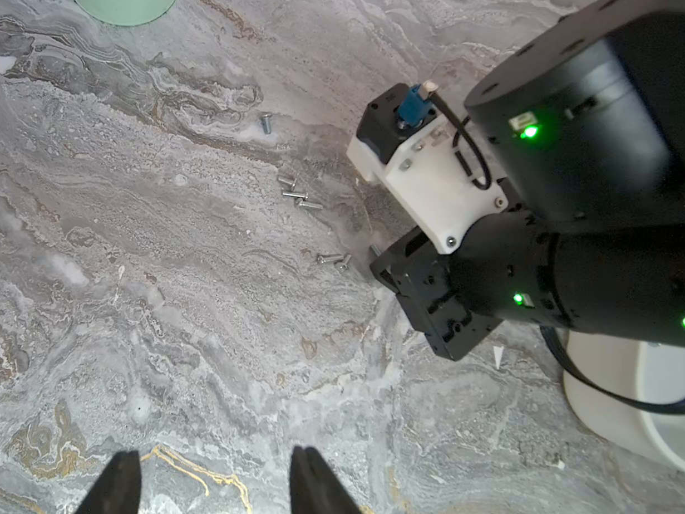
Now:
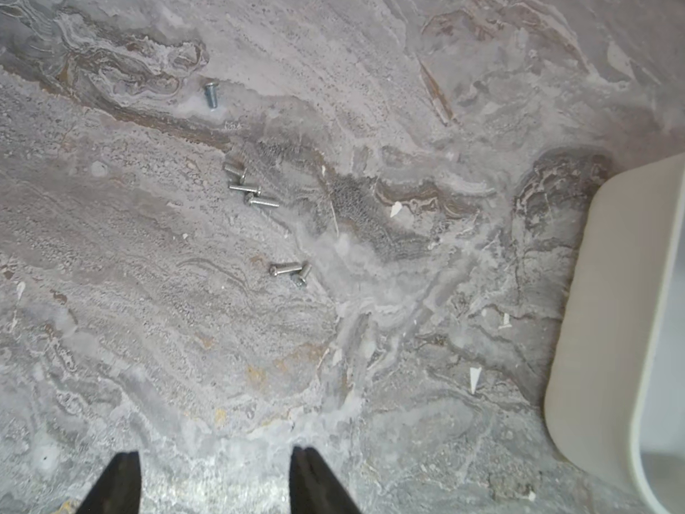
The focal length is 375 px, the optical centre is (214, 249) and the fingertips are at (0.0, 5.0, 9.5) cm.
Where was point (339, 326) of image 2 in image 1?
[377, 307]
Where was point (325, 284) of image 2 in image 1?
[363, 272]
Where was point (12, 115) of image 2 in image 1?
[116, 140]
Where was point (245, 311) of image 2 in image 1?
[298, 293]
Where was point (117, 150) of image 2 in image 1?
[194, 166]
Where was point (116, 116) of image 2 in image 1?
[193, 140]
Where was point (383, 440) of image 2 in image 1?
[421, 407]
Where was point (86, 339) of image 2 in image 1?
[171, 312]
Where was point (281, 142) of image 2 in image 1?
[322, 159]
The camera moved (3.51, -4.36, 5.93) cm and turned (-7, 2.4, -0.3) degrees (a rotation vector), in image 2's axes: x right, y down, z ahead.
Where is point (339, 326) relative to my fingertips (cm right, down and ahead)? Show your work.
In image 1: (377, 307)
Lens distortion: small
Corrected for the turn = (377, 307) rotated by (7, -2.4, 0.3) degrees = (357, 261)
Disparity in y = 261 - 326 = -65 px
Pixels from centre = 261 - 249 = 12 px
Depth = (focal length * move down - pixels from centre * move ahead) / disparity = (375 * (-4.36) - 12 * 5.93) / (-65) = (-1635 - 71.16) / (-65) = -1706.16 / (-65) = 26.2 cm
Right of the camera: about 8.8 cm
Down from the camera: about 5.0 cm
Offset = (right, down, depth) - fingertips = (8.8, 5.0, 26.2) - (0.0, 5.0, 9.5) = (8.8, 0.0, 16.7) cm
Between the fingers? no
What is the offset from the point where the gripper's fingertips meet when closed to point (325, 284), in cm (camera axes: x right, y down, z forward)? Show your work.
In image 1: (363, 272)
Lens distortion: small
Corrected for the turn = (363, 272) rotated by (7, -2.4, 0.3) degrees = (345, 227)
Disparity in y = 227 - 284 = -57 px
Pixels from centre = 227 - 249 = -22 px
Depth = (focal length * move down - pixels from centre * move ahead) / disparity = (375 * (-4.36) - (-22) * 5.93) / (-57) = (-1635 - (-130.46)) / (-57) = -1504.54 / (-57) = 26.4 cm
Right of the camera: about 7.8 cm
Down from the camera: about 2.3 cm
Offset = (right, down, depth) - fingertips = (7.8, 2.3, 26.4) - (0.0, 5.0, 9.5) = (7.8, -2.7, 16.9) cm
Between the fingers? no
